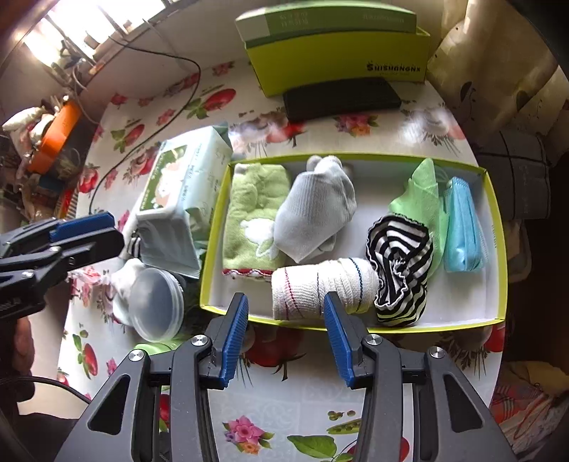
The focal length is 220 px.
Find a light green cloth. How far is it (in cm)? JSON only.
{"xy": [423, 199], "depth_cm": 15.5}
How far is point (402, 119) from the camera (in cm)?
22.6
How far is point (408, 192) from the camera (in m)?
0.18
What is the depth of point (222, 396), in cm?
18.7
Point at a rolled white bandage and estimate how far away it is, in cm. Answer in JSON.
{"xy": [320, 288], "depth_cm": 14.9}
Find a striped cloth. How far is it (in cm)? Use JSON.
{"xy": [400, 263], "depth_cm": 14.7}
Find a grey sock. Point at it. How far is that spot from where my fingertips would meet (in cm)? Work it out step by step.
Where the fingertips would meet: pixel (285, 301), depth ≈ 12.9 cm
Grey sock: pixel (313, 216), depth ≈ 16.2 cm
Ahead = object depth − fingertip depth = 16.2 − 12.9 = 3.3 cm
Right of the fingertips ≈ 2.1 cm
Down from the fingertips ≈ -5.5 cm
Distance = √(ahead² + right² + down²) = √(3.3² + 2.1² + (-5.5)²) = 6.7 cm
